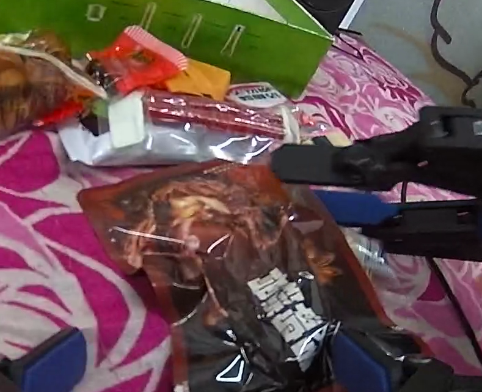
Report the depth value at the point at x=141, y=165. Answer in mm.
224 mm
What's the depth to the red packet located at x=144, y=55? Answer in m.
0.250 m
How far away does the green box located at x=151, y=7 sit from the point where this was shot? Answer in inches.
11.4 in
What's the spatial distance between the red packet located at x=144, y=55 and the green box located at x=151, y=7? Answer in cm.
6.4 cm
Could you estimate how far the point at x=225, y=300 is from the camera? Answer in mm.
155 mm
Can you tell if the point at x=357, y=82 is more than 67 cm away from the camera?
no
